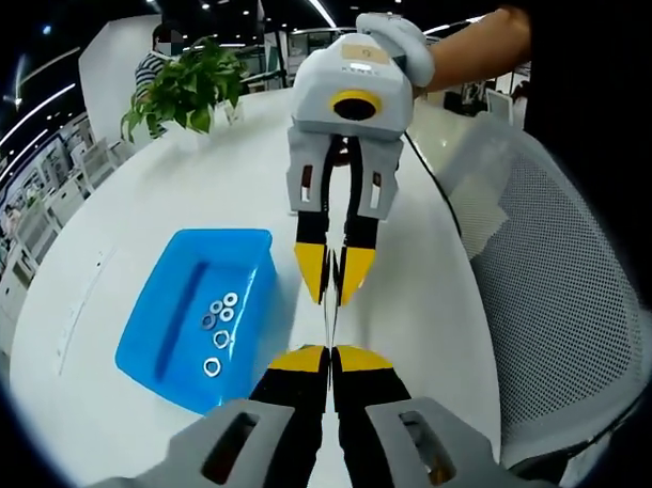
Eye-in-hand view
**Question:** If I drew a straight line from the tweezers at (331, 324) to the container at (186, 341), how long would it be?
**Answer:** 146mm

**Question:** How far back from the lens is the container at (186, 341)?
**Answer:** 178mm

**Question:** The tweezers at (331, 324) and the surface at (429, 173): which is further from the camera?
**Answer:** The surface at (429, 173)

**Question:** Taking the surface at (390, 204) as the closer one, how much farther is the surface at (261, 140)?
**Answer:** 377mm

